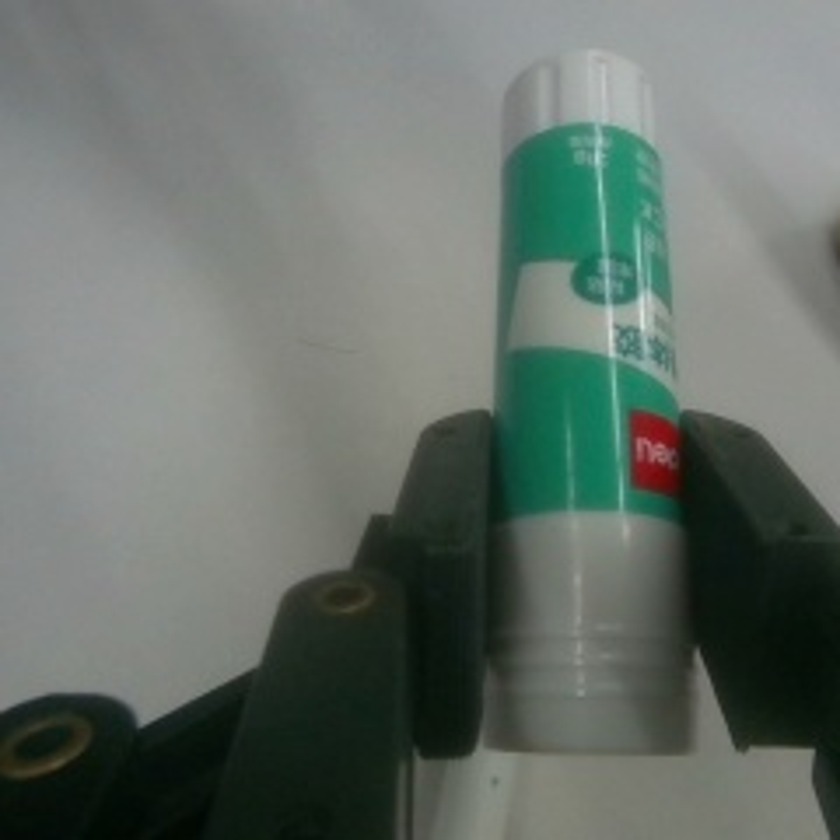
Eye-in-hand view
> How far into the scene is the glue stick, counting from the camera?
about 7.2 cm
> Does the width of the glue stick exceed 4 cm? True or false?
false
